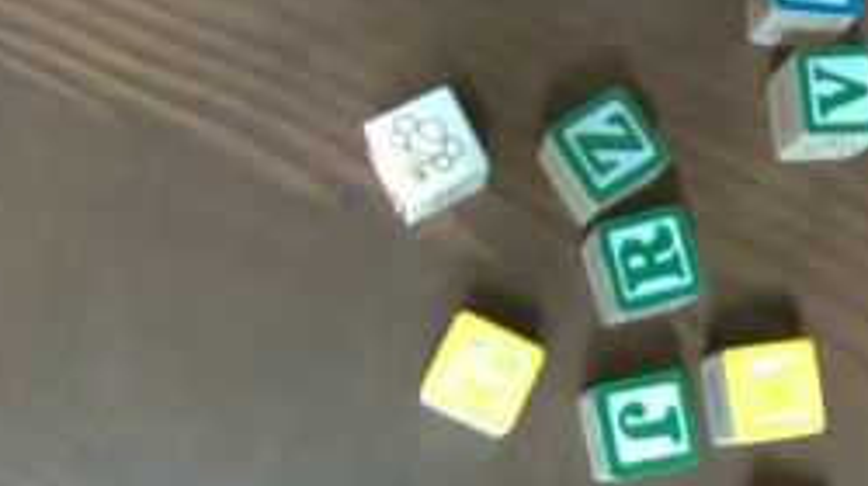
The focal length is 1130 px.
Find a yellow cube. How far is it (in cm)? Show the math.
Location: (487, 362)
Edges: (458, 422), (503, 332)
Span in pixels = √((503 − 458)² + (422 − 332)²) = 101 px
Actual span ≈ 3.1 cm
Depth = focal length × actual span / span in pixels = 1130 × 3.1 / 101 = 34.7 cm
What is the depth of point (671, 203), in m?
0.394
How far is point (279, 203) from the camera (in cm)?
37.8
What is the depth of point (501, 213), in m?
0.386
